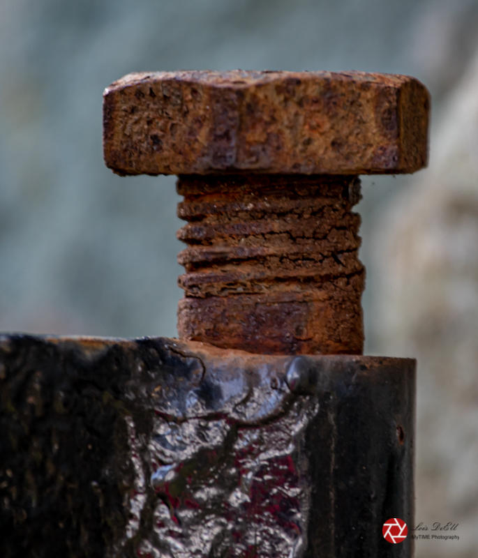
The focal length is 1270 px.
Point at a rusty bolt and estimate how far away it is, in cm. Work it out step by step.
Location: (268, 193)
Opposite edges: (237, 70), (310, 352)
Size in the image = sqrt((310 - 237)^2 + (352 - 70)^2) = 291 px
Actual size: about 2.5 cm
Depth = focal length * actual size / size in the image = 1270 * 2.5 / 291 = 10.9 cm
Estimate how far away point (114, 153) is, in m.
0.109
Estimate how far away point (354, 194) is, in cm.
11.4
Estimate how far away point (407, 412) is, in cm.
10.9
